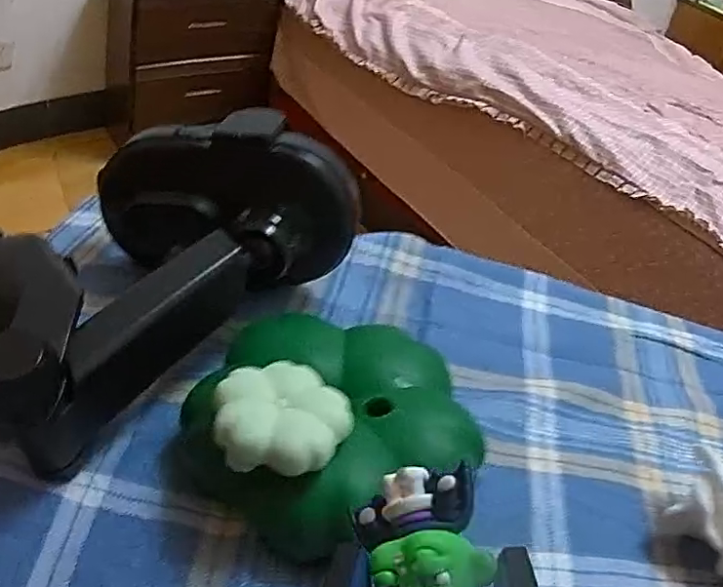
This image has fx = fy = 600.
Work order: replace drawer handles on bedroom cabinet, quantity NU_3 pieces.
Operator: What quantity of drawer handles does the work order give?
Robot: The work order gives a quantity of NU_3 pieces.
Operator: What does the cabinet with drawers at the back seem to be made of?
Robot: Dark brown wood
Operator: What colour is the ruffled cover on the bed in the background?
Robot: Pink
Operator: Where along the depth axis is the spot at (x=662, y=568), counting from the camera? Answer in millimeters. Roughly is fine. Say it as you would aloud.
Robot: one hundred seventy-two millimetres
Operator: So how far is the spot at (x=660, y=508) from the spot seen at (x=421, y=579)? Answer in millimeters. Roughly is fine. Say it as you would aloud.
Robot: one hundred forty-two millimetres
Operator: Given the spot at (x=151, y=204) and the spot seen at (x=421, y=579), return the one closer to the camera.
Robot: the spot seen at (x=421, y=579)
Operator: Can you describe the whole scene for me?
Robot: A blue plaid cloth is spread out in a bedroom, with a dark green lobed object on it and a smaller pale green lobed piece resting on top. A small green figure is near the bottom edge, and a black device with an arm is on the left. Behind them are a bed with a ruffled cover and a dark cabinet with drawers.
